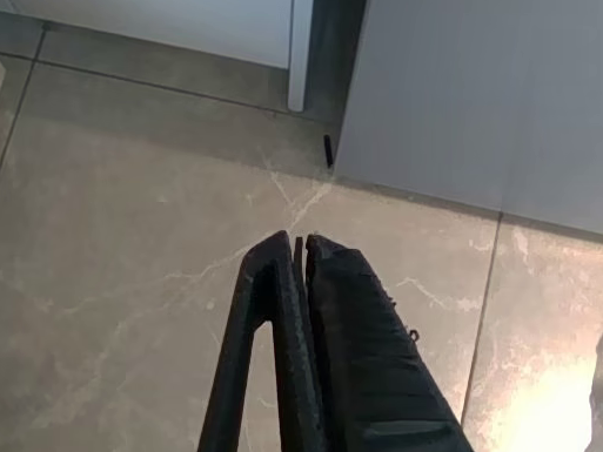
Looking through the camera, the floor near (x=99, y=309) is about 32.3 in away.
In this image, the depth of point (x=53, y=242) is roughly 33.0 in.
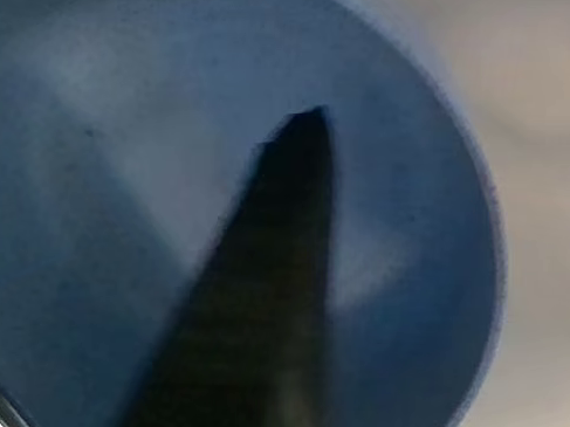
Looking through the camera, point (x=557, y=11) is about 9.3 in away.
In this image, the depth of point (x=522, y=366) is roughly 13.4 in.
